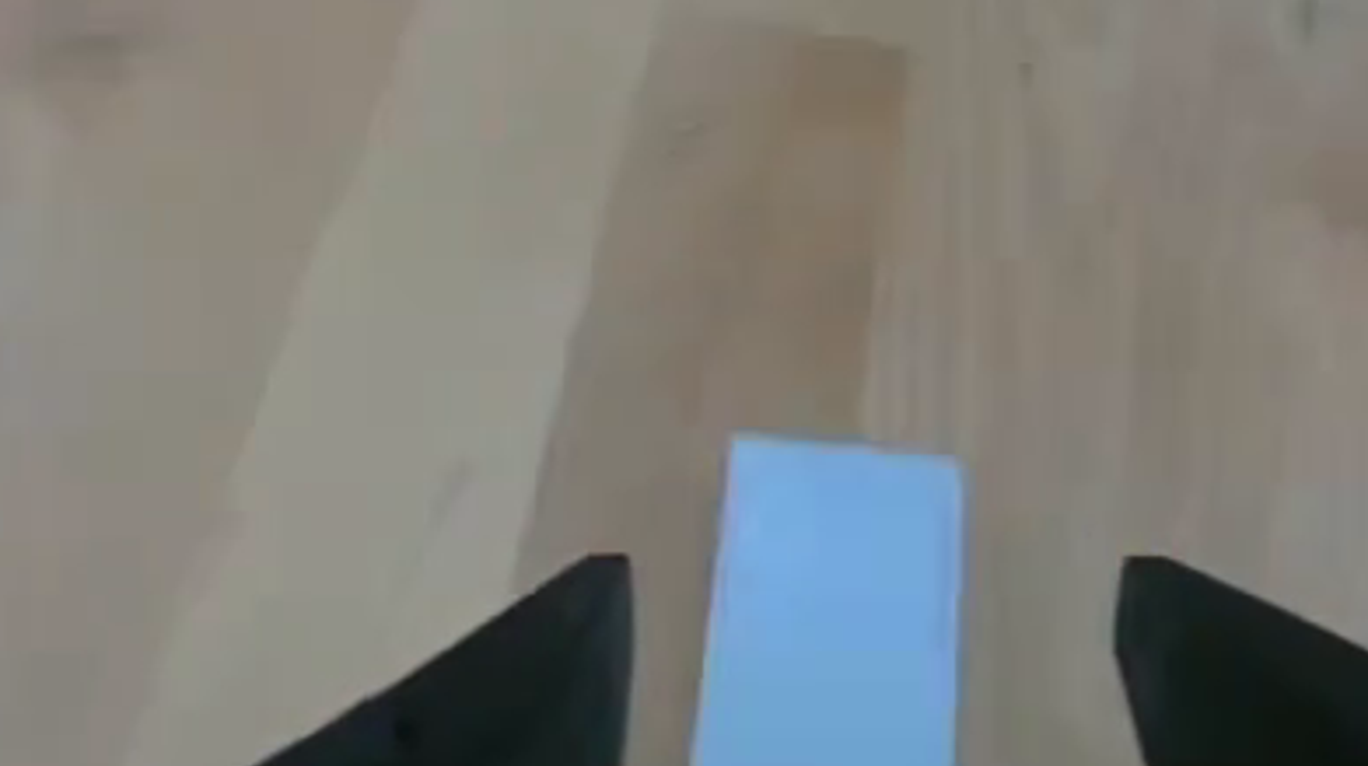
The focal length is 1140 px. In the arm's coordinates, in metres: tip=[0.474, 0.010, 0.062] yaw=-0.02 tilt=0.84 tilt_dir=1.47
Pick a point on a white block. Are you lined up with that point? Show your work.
White block: at (830, 673)
Going straight down, the gripper lands at: (821, 694)
Offset right in the picture ≈ 0.001 m
Offset up in the picture ≈ 0.003 m
Picture right, in the arm's axes = (cos(yaw), sin(yaw)) = (cos(-0.02), sin(-0.02)) = (1.000, -0.020)
Picture up, in the arm's axes = (-sin(yaw), cos(yaw)) = (0.020, 1.000)
Move = offset right × picture right + offset up × picture up = 0.001 × (1.000, -0.020) + 0.003 × (0.020, 1.000) = (0.001, 0.003) m
Target = tip + move = (0.474, 0.010) + (0.001, 0.003) = (0.475, 0.013) m
Distance to move = √(0.001² + 0.003²) = 0.003 m
Lined up (within 0.02 m)? 0.003 < 0.02, so yes
